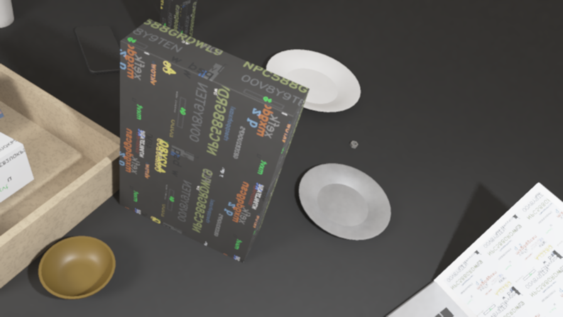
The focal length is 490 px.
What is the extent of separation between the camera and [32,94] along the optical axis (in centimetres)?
74.0

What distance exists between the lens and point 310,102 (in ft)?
3.263

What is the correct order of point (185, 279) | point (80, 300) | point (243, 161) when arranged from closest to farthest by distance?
point (243, 161) < point (80, 300) < point (185, 279)

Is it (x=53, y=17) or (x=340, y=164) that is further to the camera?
(x=53, y=17)

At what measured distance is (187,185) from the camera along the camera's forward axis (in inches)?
25.08

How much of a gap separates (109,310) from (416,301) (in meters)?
0.430

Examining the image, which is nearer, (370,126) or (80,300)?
(80,300)

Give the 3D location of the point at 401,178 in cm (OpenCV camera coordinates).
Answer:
(22.5, 3.7, 91.1)

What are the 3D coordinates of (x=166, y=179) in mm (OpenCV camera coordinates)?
(-153, 28, 645)

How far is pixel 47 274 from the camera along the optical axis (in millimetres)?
609

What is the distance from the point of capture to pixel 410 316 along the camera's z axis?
698 millimetres

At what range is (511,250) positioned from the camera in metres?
0.701

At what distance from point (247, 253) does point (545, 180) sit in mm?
683

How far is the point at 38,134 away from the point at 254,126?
0.433 m

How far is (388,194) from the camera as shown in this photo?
2.869 feet

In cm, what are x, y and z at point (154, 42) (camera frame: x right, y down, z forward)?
(-14.0, -12.7, 53.2)

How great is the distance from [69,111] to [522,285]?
0.707 meters

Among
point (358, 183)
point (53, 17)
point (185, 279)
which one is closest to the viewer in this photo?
point (185, 279)

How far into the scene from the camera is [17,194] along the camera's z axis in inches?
27.18

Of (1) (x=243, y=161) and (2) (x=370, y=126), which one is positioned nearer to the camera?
(1) (x=243, y=161)

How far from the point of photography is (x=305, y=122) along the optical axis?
956 millimetres

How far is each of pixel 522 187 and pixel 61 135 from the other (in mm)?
866

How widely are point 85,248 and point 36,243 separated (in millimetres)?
60
